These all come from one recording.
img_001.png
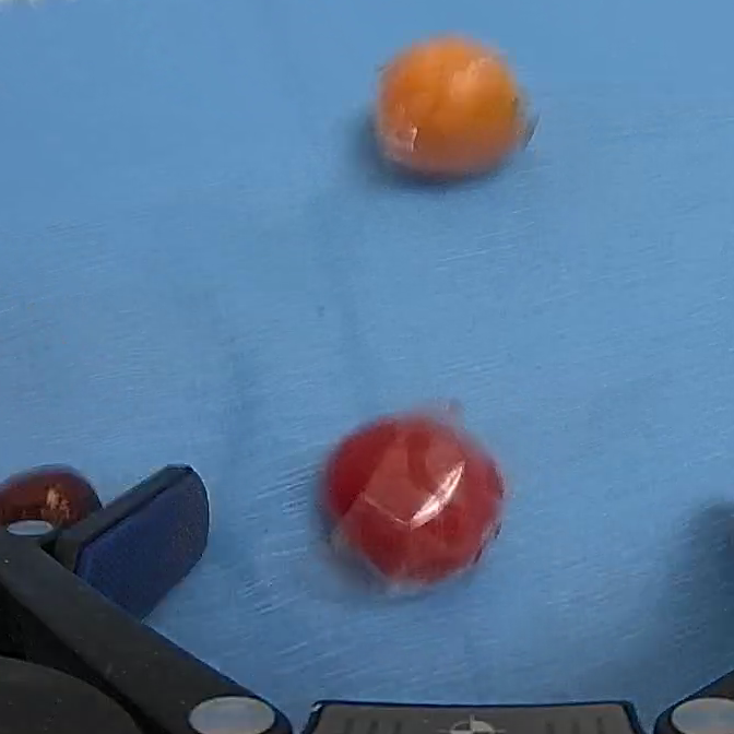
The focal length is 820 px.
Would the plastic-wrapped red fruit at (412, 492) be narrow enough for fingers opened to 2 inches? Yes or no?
Yes
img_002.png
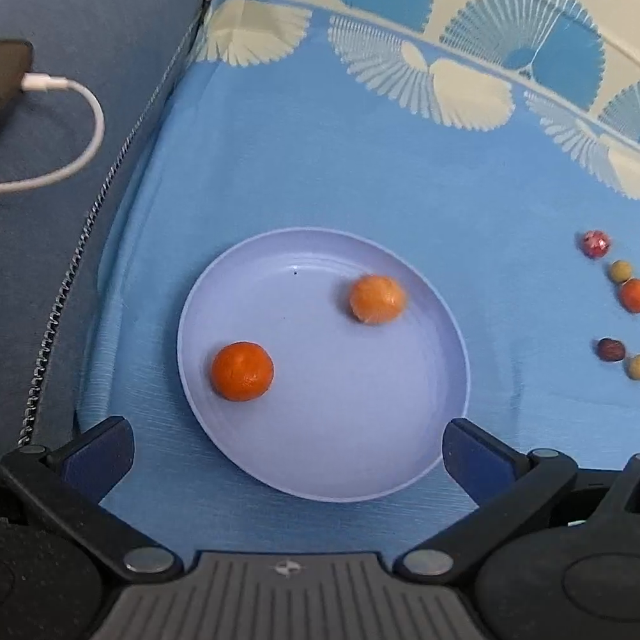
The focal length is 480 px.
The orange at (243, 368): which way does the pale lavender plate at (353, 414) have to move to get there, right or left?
left
